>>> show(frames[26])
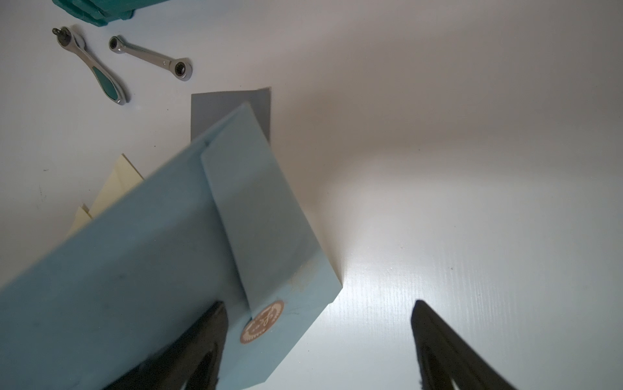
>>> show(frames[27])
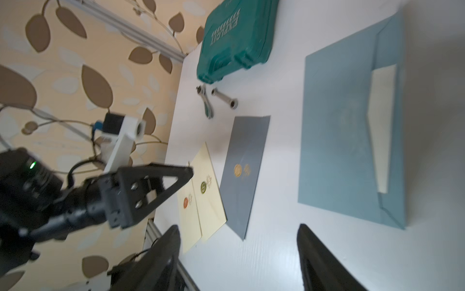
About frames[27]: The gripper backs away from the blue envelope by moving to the left.
